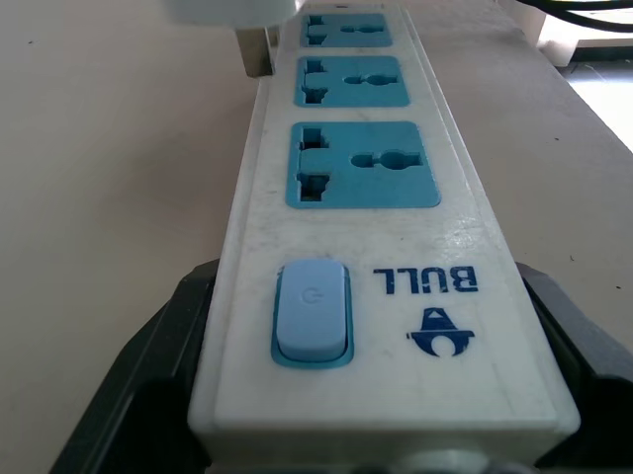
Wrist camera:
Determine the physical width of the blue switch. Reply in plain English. That'd be about 0.5 inches.
